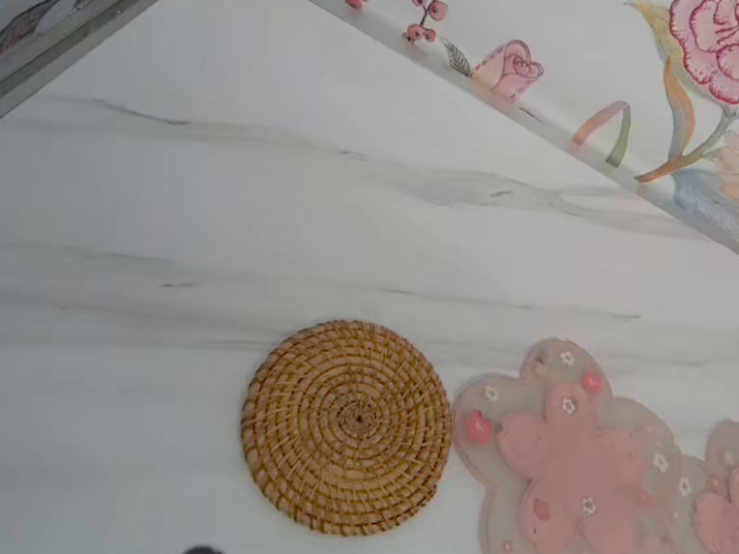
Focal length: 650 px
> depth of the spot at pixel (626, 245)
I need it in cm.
49.5 centimeters
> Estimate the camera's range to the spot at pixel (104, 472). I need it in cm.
32.5 centimeters
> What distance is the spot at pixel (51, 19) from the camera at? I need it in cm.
51.1 centimeters
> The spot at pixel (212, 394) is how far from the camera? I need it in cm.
35.3 centimeters
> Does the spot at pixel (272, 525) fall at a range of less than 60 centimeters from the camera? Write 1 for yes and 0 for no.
1
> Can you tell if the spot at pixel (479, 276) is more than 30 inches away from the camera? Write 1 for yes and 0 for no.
0
